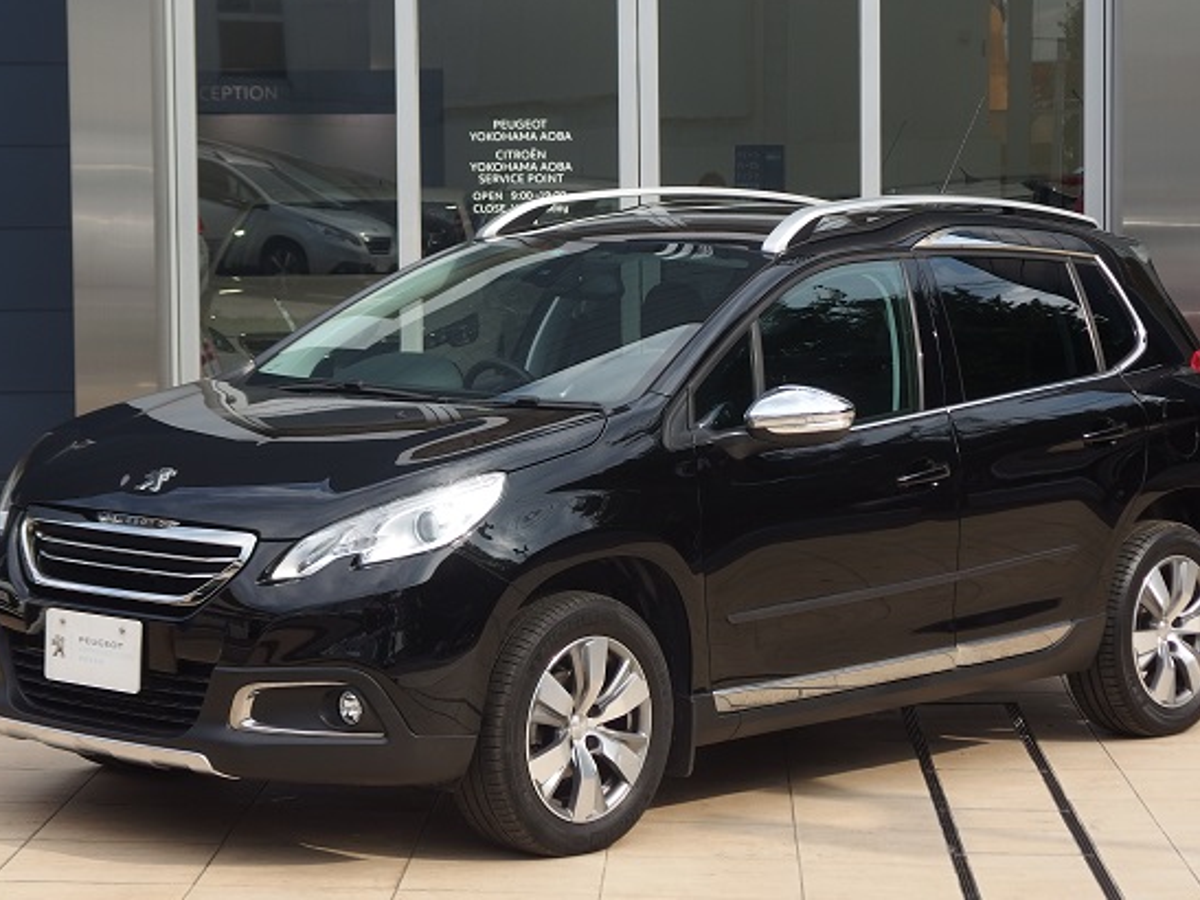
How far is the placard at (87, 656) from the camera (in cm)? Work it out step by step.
Edges: (44, 651), (142, 651)
Real span ≈ 22.8 cm
Span in pixels = 142 - 44 = 98 px
Focal length ≈ 3440 px
Depth = focal length * real span / span in pixels = 3440 * 22.8 / 98 = 800.3 cm
